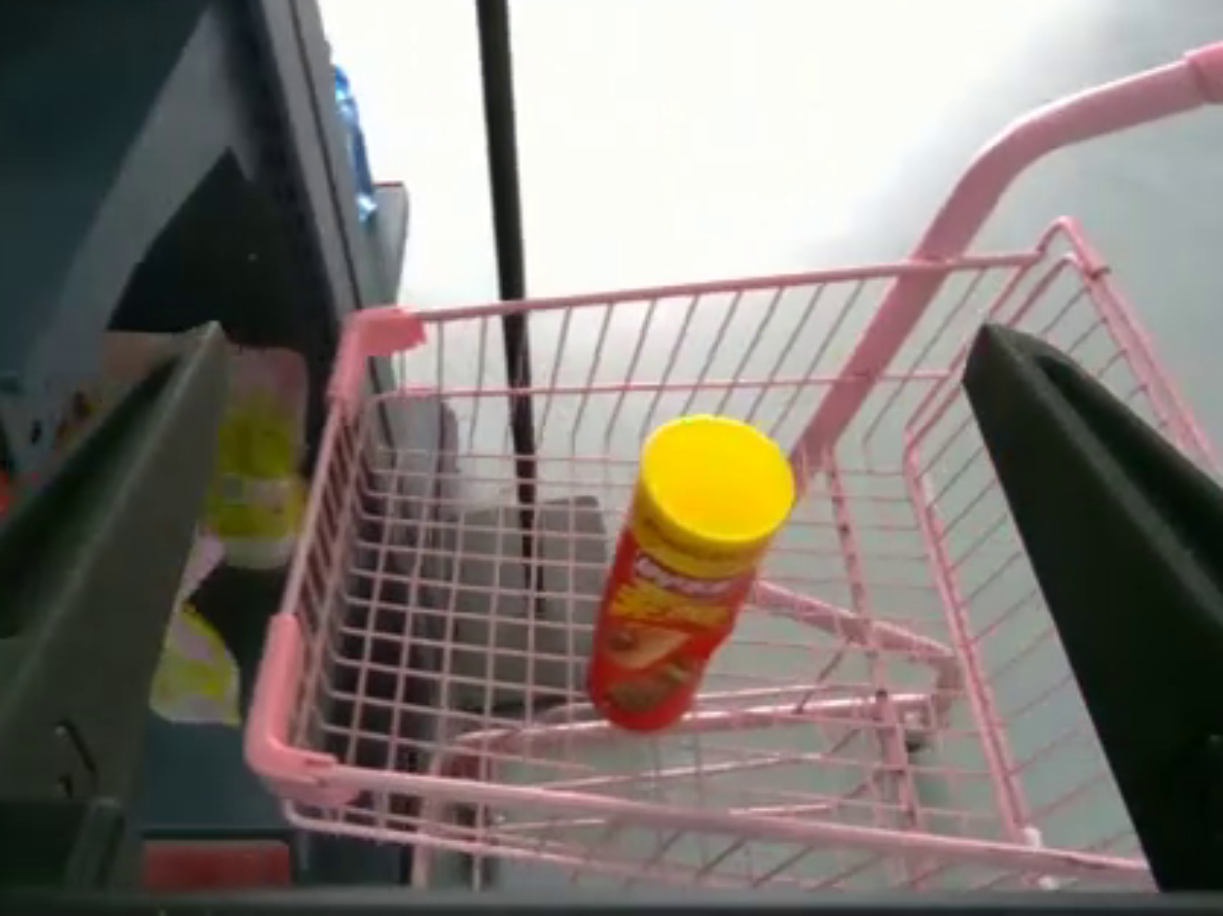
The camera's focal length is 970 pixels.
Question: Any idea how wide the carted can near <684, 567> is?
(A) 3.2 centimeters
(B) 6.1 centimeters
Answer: (B)

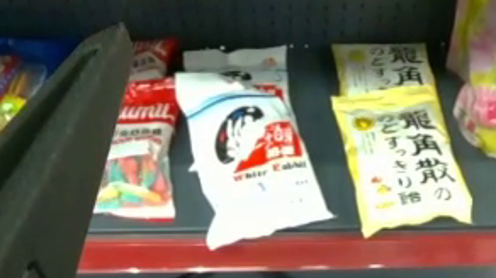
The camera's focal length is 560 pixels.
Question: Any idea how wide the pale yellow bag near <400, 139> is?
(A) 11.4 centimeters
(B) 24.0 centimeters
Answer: (A)

